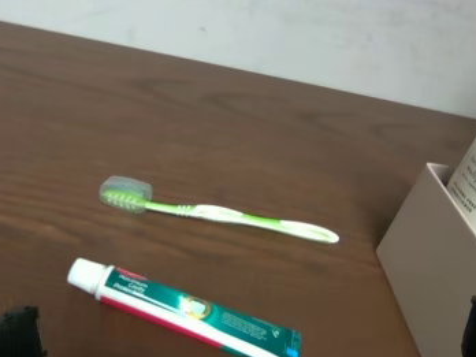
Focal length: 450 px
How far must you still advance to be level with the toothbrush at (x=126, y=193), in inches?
8.7 inches

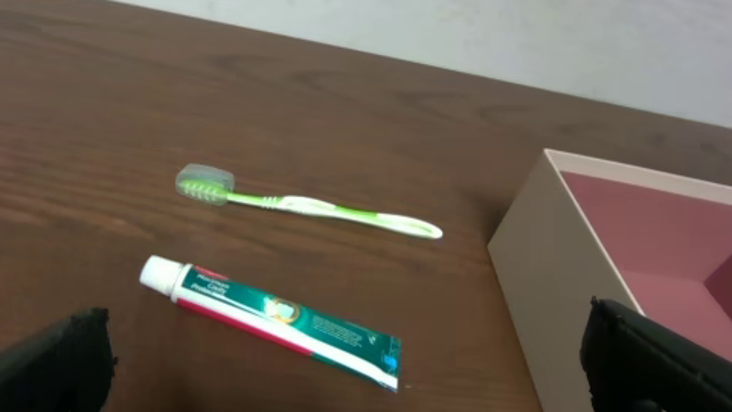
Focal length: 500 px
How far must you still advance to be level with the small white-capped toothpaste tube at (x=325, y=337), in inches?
4.7 inches

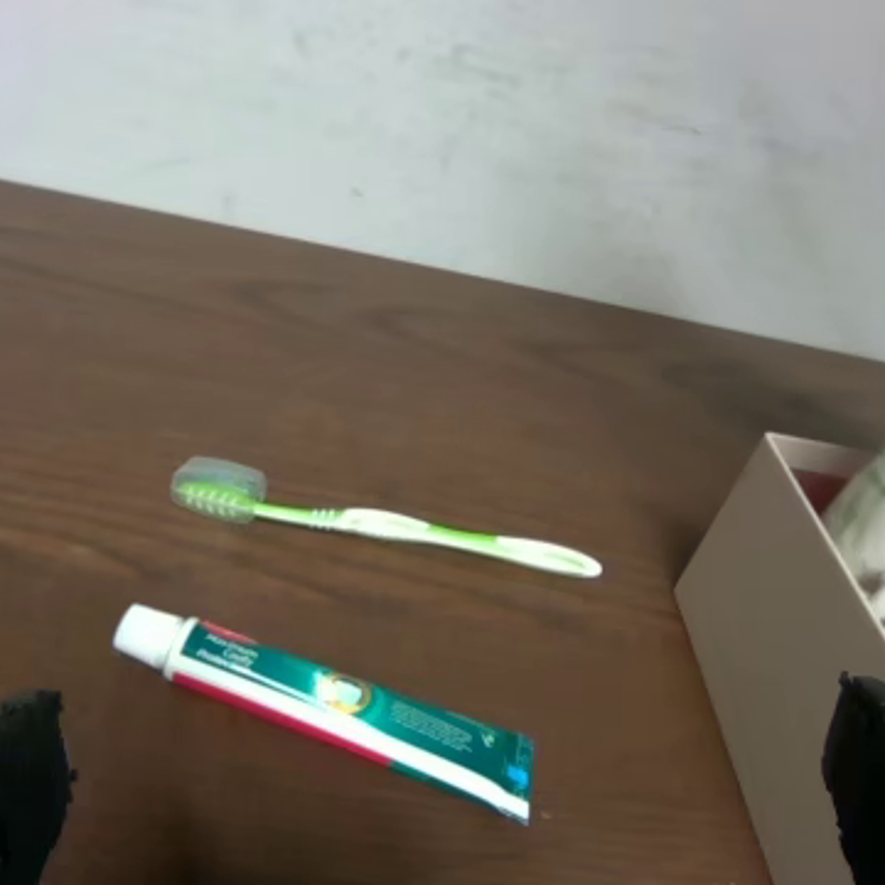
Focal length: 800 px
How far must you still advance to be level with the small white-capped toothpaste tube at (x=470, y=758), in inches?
4.6 inches

